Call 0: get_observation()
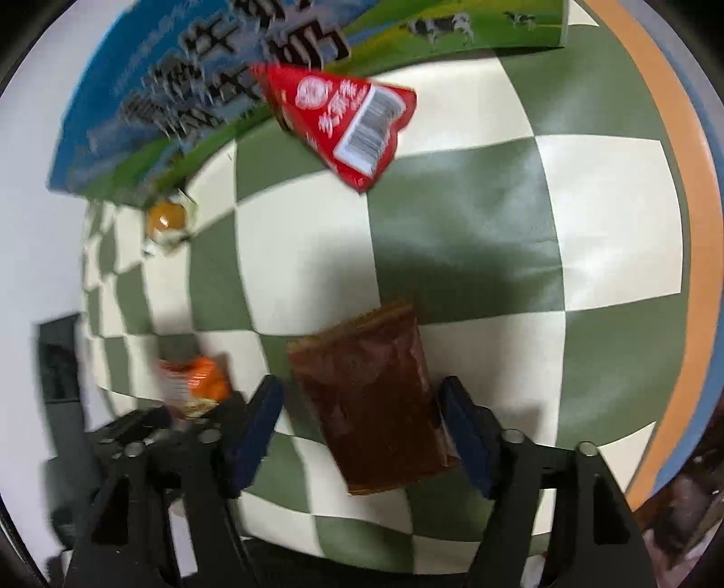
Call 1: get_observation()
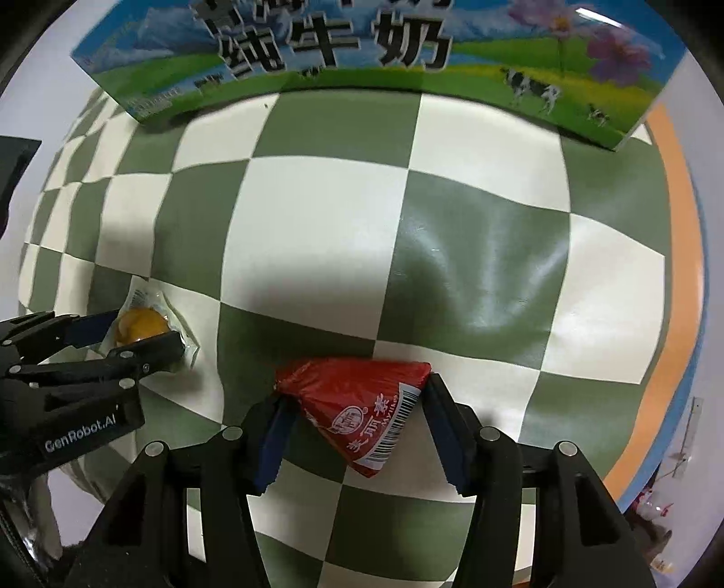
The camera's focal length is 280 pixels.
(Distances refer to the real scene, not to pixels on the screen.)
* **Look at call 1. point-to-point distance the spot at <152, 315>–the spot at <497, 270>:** 0.173 metres.
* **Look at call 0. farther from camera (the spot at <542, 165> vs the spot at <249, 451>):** The spot at <542, 165>.
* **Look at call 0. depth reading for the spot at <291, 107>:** 0.095 metres.
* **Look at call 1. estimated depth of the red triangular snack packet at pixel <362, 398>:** 0.095 metres.
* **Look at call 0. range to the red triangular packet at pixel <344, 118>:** 0.099 metres.
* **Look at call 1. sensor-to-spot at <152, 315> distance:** 0.120 metres.
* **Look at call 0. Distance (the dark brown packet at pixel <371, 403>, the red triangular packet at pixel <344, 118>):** 0.120 metres.
